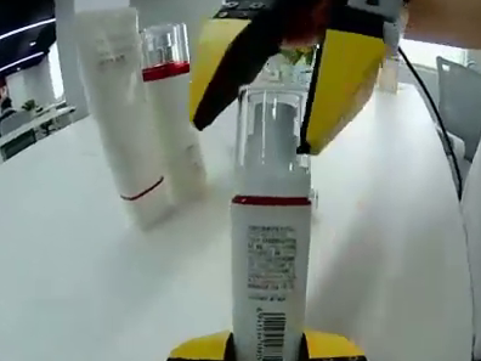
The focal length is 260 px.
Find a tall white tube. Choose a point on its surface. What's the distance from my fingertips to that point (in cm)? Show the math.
Where the fingertips would meet: at (253, 312), depth ≈ 12.4 cm
Tall white tube: at (270, 204), depth ≈ 8.1 cm
Forward = object depth − fingertip depth = 8.1 − 12.4 = -4.3 cm
Right of the fingertips ≈ 0.6 cm
Down from the fingertips ≈ -5.3 cm
Total distance = √(forward² + right² + down²) = √((-4.3)² + 0.6² + (-5.3)²) = 6.9 cm
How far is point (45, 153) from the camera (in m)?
0.49
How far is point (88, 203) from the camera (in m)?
0.26
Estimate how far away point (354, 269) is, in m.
0.16
